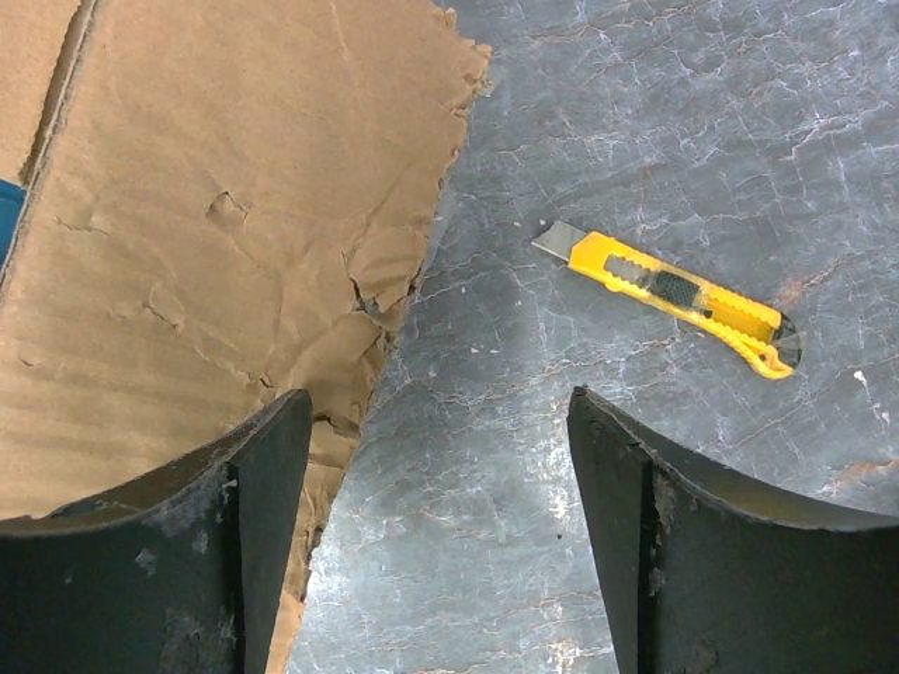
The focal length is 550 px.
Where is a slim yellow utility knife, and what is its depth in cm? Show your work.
Position in the image: (753, 329)
Endpoints: (555, 223), (800, 360)
Apparent span = √((800 − 555)² + (360 − 223)²) = 281 px
Physical span ≈ 14.3 cm
Distance from the camera = focal length × physical span ÷ apparent span = 550 × 14.3 ÷ 281 = 28.0 cm
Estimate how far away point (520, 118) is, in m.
0.294
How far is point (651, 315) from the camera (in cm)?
29.1
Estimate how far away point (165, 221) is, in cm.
12.8
